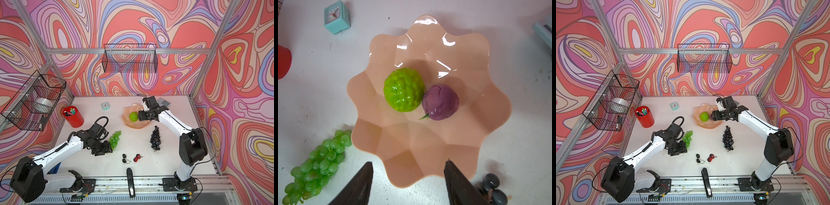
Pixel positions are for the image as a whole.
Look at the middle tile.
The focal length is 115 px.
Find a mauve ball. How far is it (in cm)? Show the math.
Pixel: (440, 101)
Opposite edges: (426, 113), (454, 90)
Size in the image = √((454 − 426)² + (113 − 90)²) = 36 px
Physical size ≈ 5.4 cm
Distance = focal length × physical size / size in the image = 115 × 5.4 / 36 = 17.2 cm
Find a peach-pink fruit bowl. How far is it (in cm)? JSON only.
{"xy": [411, 142], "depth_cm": 21.9}
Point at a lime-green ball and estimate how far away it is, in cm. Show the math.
Pixel: (403, 90)
Opposite edges: (396, 70), (412, 110)
Size in the image = √((412 − 396)² + (110 − 70)²) = 43 px
Physical size ≈ 6.9 cm
Distance = focal length × physical size / size in the image = 115 × 6.9 / 43 = 18.5 cm
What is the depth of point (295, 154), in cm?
32.2
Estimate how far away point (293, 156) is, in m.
0.323
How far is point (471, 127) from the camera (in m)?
0.171
